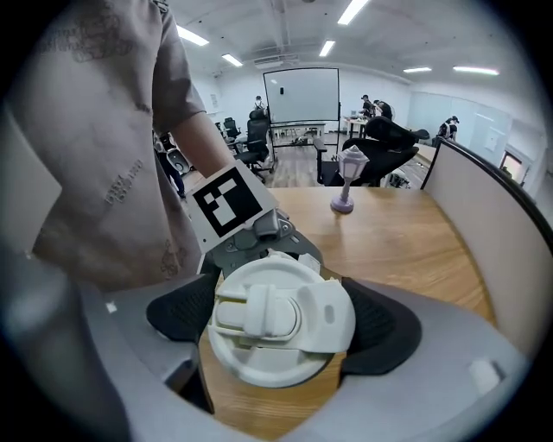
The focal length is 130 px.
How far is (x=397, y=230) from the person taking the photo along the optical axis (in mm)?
305

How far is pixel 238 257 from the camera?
147 millimetres

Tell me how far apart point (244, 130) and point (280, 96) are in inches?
147.75

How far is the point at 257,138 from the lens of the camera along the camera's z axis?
196.1 centimetres

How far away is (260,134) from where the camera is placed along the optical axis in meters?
1.905

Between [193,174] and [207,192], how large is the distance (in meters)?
3.764

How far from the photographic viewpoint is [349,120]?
2.663 m

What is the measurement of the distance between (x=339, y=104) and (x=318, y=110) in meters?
0.378

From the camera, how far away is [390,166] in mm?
663

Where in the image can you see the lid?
[282,325]

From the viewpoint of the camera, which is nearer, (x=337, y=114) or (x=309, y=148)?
(x=337, y=114)

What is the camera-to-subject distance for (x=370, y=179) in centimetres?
80.9

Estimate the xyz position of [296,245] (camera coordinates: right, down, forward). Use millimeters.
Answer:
(25, 36, 152)

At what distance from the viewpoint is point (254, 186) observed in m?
0.127

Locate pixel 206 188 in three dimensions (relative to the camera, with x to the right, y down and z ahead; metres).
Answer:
(-0.070, -0.027, 0.121)

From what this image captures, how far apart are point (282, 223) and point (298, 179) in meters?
2.092

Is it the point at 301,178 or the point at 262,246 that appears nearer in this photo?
the point at 262,246

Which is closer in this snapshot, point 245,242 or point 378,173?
point 245,242
